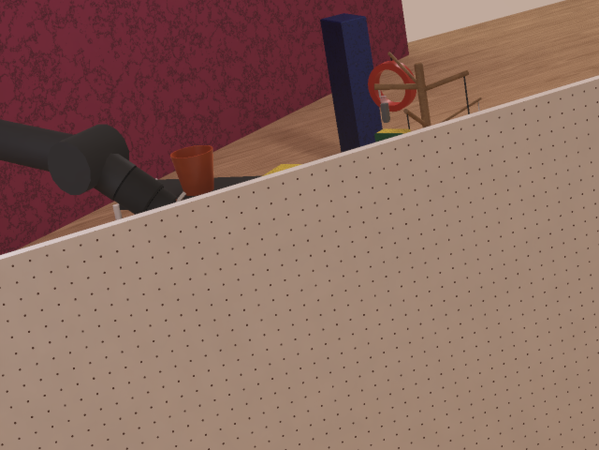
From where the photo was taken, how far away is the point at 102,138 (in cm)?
213.0

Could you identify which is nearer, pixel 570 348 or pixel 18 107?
pixel 570 348

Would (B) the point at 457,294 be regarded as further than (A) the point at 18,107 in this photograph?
No

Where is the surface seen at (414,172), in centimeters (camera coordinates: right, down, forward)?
(18.8, -8.7, 217.3)

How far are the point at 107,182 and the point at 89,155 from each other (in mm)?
55

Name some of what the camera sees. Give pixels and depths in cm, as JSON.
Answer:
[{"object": "cup", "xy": [195, 169], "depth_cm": 258.1}]

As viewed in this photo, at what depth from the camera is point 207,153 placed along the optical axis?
258.3 centimetres

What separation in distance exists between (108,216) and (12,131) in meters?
3.336

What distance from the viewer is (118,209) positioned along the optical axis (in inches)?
103.68

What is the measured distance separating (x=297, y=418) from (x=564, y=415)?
0.559 meters

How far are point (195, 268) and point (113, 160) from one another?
23.8cm

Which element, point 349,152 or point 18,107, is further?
point 18,107

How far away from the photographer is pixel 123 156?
7.063ft

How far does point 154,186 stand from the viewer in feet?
6.968

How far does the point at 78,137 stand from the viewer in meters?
2.113

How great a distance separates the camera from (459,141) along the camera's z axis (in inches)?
86.63

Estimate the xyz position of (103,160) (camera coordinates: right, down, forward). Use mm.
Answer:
(-313, -102, 2113)

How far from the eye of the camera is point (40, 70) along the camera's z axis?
5.348 metres
